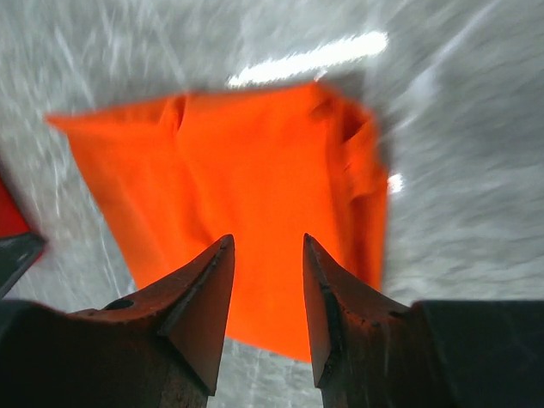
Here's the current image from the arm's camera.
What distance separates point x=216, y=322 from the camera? 0.110 meters
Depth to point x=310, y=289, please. 0.112 meters
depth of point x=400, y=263 0.215 meters
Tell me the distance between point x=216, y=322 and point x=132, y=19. 0.225 meters
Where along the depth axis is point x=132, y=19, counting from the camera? 0.236 meters
